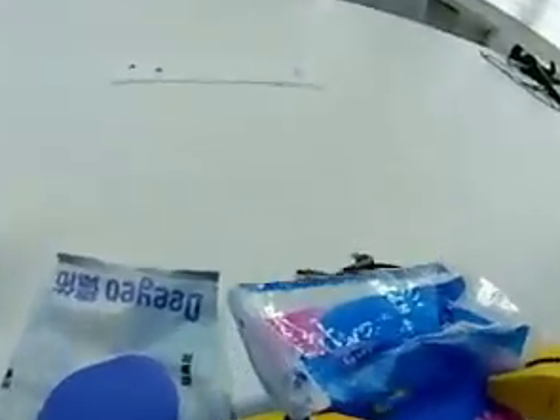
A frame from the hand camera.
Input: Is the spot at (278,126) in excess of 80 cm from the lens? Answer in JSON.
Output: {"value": false}
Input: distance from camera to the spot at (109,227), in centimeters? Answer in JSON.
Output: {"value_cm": 26.9}
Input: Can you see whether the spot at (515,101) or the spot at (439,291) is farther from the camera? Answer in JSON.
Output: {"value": "spot at (515,101)"}
